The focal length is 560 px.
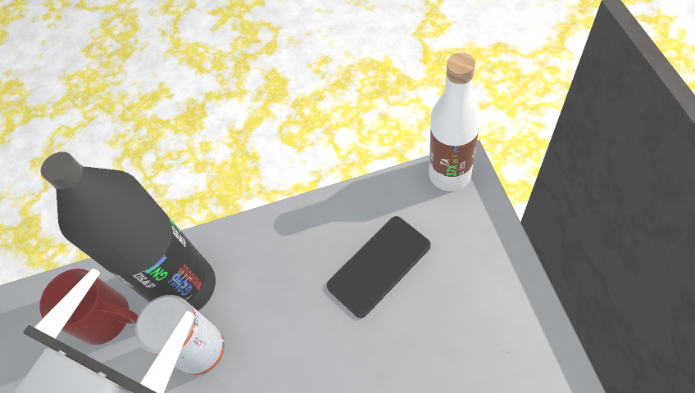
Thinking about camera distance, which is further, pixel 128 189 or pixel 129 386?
pixel 128 189

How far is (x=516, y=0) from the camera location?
212.5 centimetres

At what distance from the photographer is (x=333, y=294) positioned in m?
0.731

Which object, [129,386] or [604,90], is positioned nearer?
[129,386]

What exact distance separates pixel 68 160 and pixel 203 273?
0.873 feet

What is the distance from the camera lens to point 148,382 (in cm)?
33.3

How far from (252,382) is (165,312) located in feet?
0.496

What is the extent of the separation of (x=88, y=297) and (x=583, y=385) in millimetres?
645

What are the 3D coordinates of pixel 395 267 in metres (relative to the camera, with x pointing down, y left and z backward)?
(0.093, -0.063, -0.739)

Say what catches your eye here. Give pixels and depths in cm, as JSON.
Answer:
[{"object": "bottle", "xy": [455, 127], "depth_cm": 66.6}, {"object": "mug", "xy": [101, 313], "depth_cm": 69.4}, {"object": "can", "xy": [197, 341], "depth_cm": 63.5}]

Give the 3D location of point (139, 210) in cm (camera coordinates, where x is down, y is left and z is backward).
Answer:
(1.4, 20.6, -55.7)

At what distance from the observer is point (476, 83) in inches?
77.07

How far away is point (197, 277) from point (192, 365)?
10.6 cm

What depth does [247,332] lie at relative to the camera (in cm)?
72.6

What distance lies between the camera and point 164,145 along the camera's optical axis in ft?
6.479

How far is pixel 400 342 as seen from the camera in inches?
27.52

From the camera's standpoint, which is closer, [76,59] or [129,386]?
[129,386]

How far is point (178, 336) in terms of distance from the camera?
0.348m
